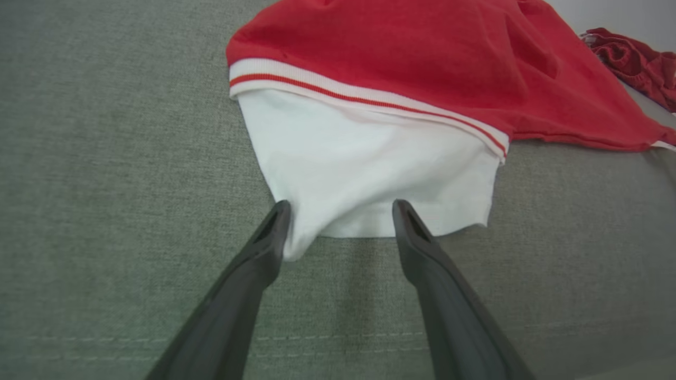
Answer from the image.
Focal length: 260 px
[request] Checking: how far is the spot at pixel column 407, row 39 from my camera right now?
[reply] 13.7 centimeters
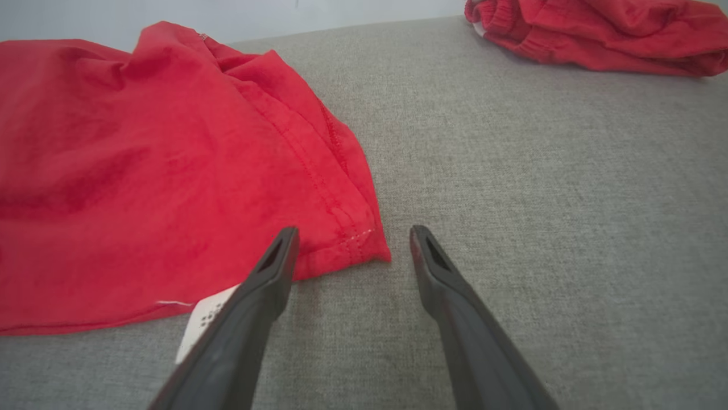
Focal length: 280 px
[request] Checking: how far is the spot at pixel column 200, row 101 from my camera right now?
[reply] 16.5 centimeters
